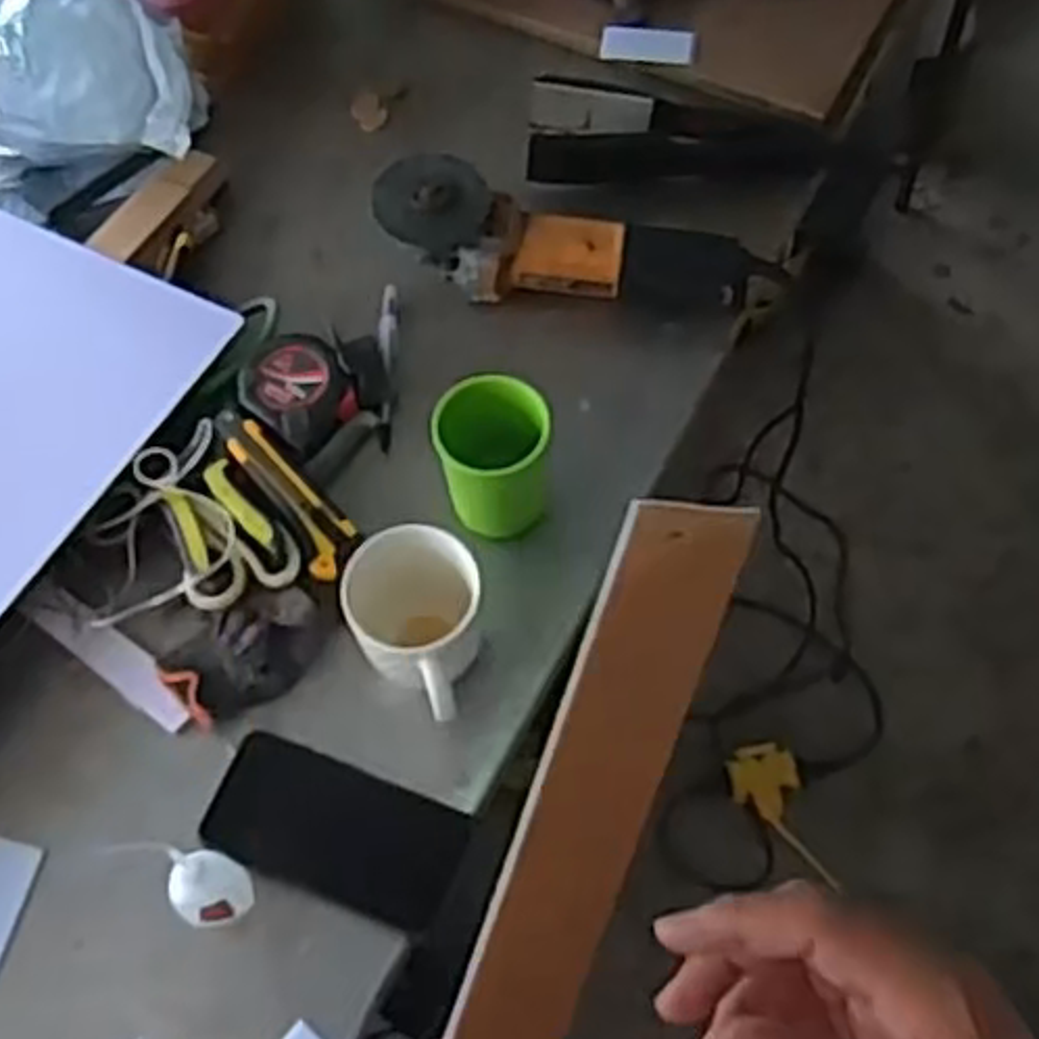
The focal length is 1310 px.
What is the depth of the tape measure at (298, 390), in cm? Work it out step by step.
Opposite edges: (259, 353), (337, 434)
Actual span across the line of sight: about 8.3 cm
Apparent span = sqrt((337 - 259)^2 + (434 - 353)^2) = 112 px
Depth = focal length * actual span / apparent span = 1310 * 8.3 / 112 = 97.1 cm
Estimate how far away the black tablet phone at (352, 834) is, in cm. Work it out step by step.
Opposite edges: (220, 786), (453, 884)
Actual span across the line of sight: about 16.0 cm
Apparent span = sqrt((453 - 220)^2 + (884 - 786)^2) = 253 px
Depth = focal length * actual span / apparent span = 1310 * 16.0 / 253 = 82.8 cm
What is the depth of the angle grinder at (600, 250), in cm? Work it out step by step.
Opposite edges: (370, 199), (744, 311)
Actual span across the line of sight: about 29.7 cm
Apparent span = sqrt((744 - 370)^2 + (311 - 199)^2) = 390 px
Depth = focal length * actual span / apparent span = 1310 * 29.7 / 390 = 99.8 cm
